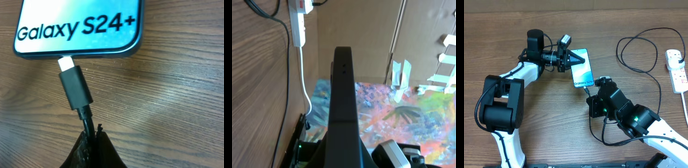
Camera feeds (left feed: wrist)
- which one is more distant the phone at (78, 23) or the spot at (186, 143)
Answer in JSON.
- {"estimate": "spot at (186, 143)"}
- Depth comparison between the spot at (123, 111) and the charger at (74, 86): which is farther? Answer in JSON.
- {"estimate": "spot at (123, 111)"}
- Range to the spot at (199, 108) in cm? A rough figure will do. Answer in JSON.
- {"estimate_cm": 20}
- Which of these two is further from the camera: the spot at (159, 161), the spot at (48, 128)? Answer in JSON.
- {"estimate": "spot at (48, 128)"}
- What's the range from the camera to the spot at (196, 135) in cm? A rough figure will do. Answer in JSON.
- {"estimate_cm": 20}
